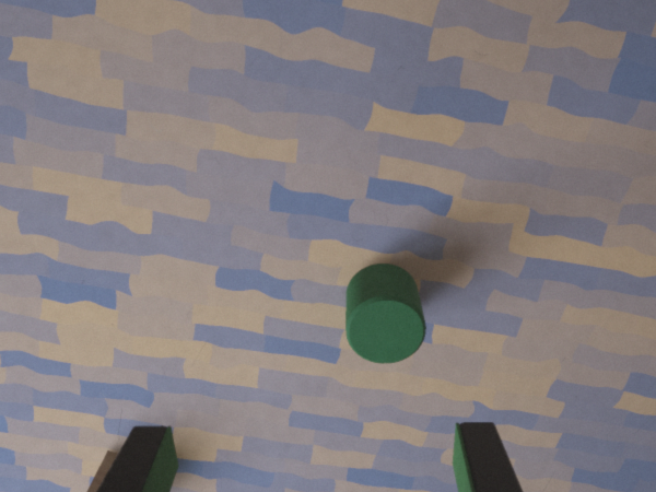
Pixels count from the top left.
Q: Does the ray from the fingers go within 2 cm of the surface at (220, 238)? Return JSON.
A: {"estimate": false}
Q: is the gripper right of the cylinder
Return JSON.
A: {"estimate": false}
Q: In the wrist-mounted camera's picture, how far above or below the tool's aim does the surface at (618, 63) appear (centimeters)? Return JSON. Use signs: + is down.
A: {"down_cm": -7.5}
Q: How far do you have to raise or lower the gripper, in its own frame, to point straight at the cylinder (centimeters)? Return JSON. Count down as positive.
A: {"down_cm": -0.3}
